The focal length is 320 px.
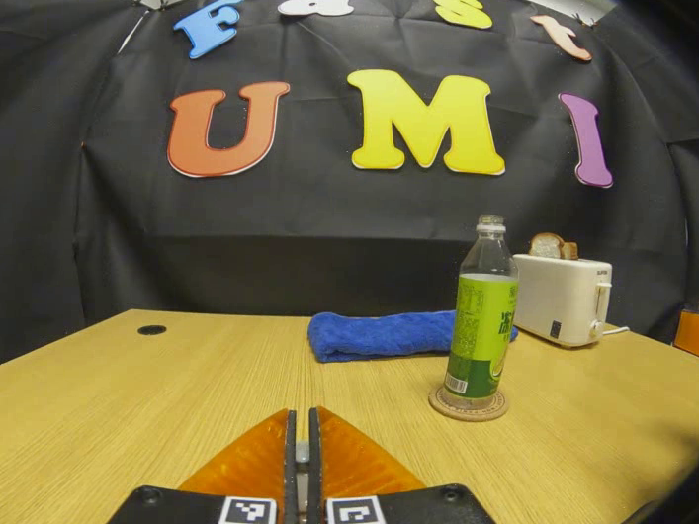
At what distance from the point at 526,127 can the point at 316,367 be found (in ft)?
2.473

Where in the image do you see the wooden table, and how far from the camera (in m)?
(84,417), 0.182 m

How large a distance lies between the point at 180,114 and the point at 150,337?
65.4 cm

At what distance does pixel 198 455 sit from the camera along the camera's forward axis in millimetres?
180

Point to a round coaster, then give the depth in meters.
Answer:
(469, 405), 0.274 meters

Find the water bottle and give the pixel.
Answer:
(482,328)

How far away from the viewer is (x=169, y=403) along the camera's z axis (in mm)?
251

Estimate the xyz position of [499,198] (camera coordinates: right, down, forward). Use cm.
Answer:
(33.4, -16.1, 63.0)

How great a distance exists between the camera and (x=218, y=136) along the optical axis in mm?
666

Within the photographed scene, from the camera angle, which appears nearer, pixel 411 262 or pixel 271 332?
pixel 271 332

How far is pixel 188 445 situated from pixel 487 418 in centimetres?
27.5

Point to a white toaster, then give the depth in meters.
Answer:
(564, 298), 0.438 meters

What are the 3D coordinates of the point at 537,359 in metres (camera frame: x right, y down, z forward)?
(0.296, 0.159, 0.403)

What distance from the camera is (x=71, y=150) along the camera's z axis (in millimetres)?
574

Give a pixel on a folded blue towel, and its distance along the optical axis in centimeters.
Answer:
[375, 334], 47.4 centimeters

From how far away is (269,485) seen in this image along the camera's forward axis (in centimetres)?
7.4

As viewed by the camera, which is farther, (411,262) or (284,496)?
(411,262)

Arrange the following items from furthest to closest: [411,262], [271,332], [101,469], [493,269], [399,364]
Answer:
1. [411,262]
2. [271,332]
3. [399,364]
4. [493,269]
5. [101,469]

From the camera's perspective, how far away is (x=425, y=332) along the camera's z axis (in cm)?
47.7

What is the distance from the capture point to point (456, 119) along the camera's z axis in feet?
2.080

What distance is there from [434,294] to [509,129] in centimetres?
48.3

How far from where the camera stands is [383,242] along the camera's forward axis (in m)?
0.638
